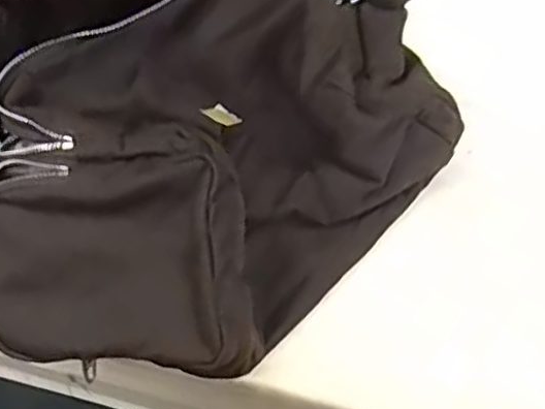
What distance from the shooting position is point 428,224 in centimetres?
48.5

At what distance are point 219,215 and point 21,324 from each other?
11.6cm

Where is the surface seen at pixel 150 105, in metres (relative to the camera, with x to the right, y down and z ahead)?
(-0.067, -0.054, 0.369)

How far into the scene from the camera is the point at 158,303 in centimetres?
30.7

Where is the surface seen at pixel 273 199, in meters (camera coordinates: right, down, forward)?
(0.000, -0.002, 0.383)

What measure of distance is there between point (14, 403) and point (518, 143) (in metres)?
0.940

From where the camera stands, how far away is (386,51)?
38.0 centimetres

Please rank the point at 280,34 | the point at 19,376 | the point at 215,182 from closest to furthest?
1. the point at 215,182
2. the point at 280,34
3. the point at 19,376

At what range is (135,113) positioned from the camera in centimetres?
36.8

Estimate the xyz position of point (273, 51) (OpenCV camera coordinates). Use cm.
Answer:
(-0.1, -8.3, 37.5)

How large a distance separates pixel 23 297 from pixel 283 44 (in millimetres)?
191

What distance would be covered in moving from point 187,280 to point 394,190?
0.489ft

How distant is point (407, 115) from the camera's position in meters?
0.374

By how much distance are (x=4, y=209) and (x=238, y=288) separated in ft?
0.408

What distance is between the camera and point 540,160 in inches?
18.73

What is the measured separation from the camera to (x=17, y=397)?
3.606 feet

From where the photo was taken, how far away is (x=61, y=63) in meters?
0.373

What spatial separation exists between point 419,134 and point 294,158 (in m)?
0.070

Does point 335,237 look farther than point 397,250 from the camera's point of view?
No

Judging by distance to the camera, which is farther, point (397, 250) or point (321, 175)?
point (397, 250)

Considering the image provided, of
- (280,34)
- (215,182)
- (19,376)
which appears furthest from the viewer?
(19,376)

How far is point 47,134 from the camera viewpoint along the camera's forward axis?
0.333 m

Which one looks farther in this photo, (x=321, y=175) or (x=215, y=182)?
(x=321, y=175)
